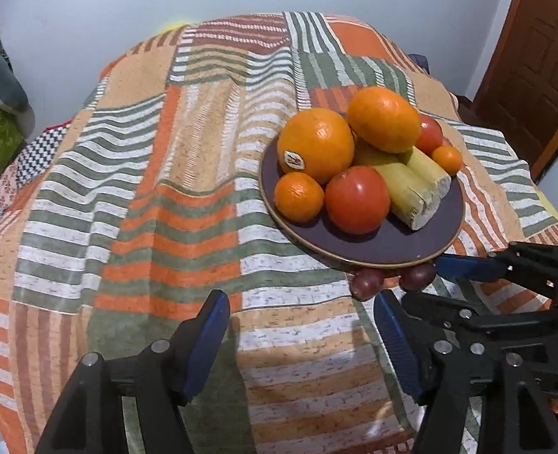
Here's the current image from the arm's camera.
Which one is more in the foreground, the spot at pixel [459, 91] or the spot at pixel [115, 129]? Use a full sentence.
For the spot at pixel [459, 91] versus the spot at pixel [115, 129], closer to the camera is the spot at pixel [115, 129].
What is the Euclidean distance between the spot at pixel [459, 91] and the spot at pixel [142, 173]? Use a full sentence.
The actual distance between the spot at pixel [459, 91] and the spot at pixel [142, 173] is close to 227.7 cm.
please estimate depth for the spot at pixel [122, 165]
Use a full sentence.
Measured from the camera, the spot at pixel [122, 165] is 24.4 cm away.
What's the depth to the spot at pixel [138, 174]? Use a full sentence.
The range from the camera to the spot at pixel [138, 174] is 23.7 cm.
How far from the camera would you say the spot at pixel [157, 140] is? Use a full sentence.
From where the picture was taken, the spot at pixel [157, 140] is about 26.3 cm away.
